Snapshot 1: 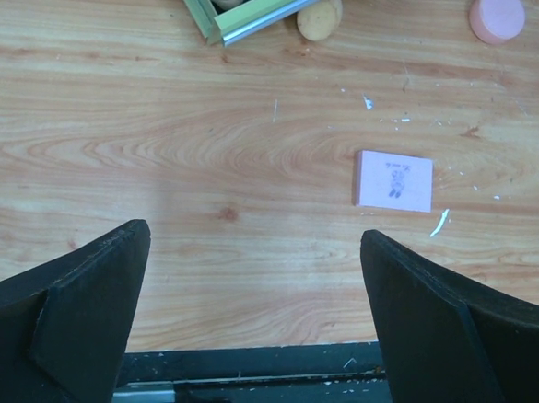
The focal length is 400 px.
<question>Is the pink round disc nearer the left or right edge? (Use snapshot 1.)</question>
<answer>Right.</answer>
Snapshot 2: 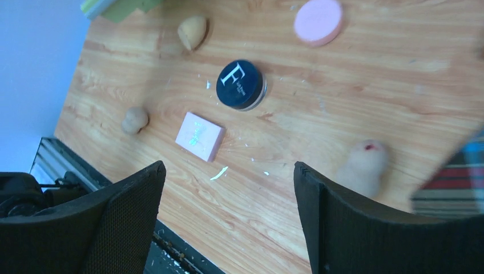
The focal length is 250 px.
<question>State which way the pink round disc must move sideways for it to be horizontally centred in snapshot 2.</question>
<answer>Left.</answer>
